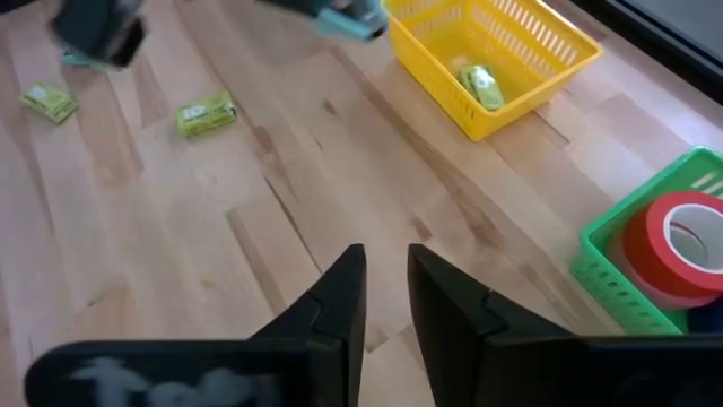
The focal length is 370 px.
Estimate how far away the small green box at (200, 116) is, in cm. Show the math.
Physical size ≈ 5.4 cm
Edges: (177, 125), (233, 105)
Apparent size = √((233 − 177)² + (125 − 105)²) = 59 px
Distance from the camera = focal length × physical size ÷ apparent size = 370 × 5.4 ÷ 59 = 33.9 cm
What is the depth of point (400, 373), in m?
0.241
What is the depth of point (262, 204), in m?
0.305
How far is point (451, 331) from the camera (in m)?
0.075
